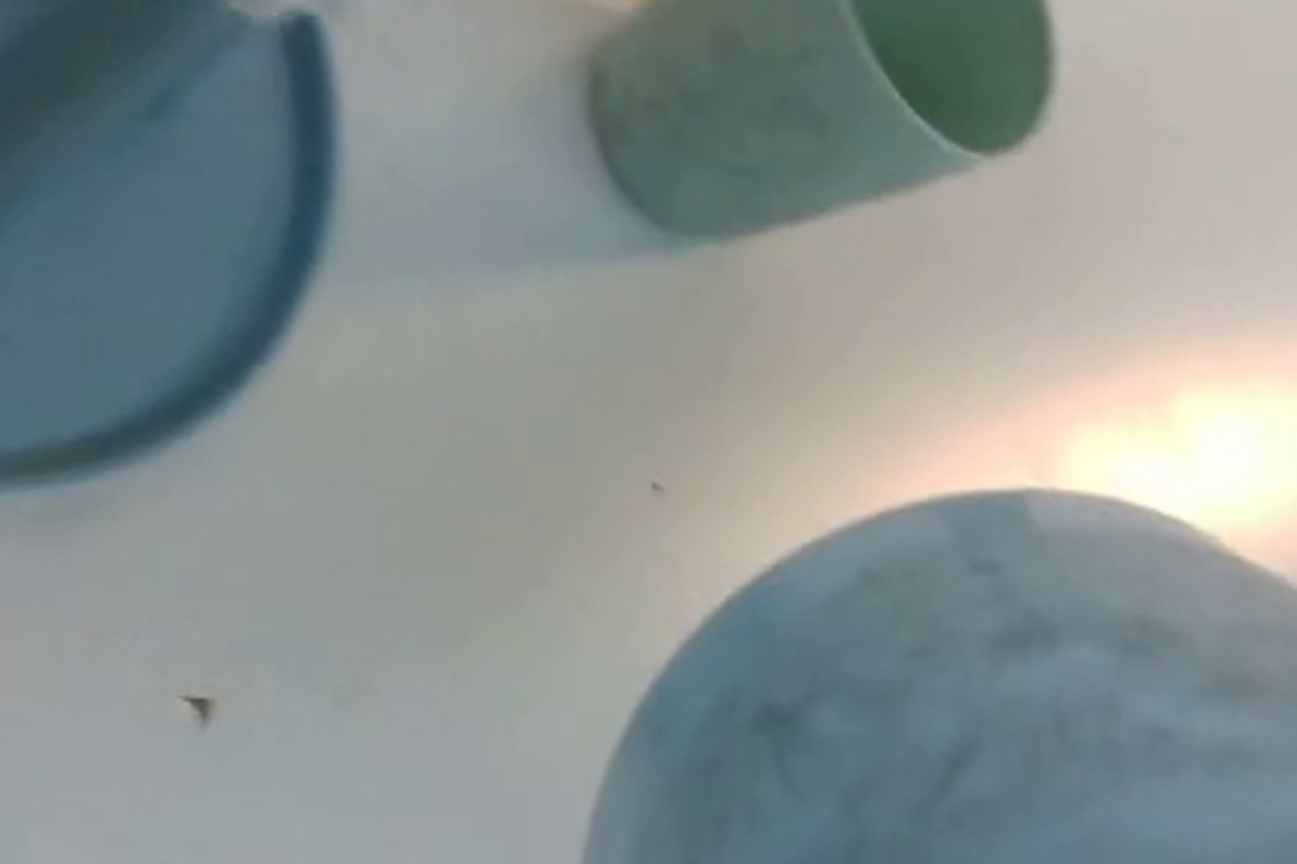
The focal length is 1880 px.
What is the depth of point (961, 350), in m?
0.55
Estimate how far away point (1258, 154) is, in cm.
67.3
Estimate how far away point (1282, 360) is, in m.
0.66
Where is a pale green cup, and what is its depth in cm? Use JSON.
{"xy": [821, 63], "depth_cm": 39.6}
